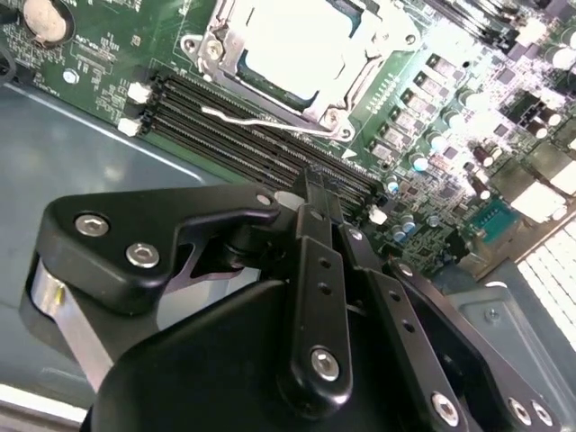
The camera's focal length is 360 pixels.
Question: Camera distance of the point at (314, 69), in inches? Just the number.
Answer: 6.9

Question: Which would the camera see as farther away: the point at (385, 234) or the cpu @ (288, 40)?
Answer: point at (385, 234)

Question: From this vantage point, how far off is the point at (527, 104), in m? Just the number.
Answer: 0.184

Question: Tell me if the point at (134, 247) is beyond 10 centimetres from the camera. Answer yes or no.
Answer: no

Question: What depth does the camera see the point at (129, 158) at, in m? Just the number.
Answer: 0.196

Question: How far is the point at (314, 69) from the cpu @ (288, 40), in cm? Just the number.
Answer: 1.8

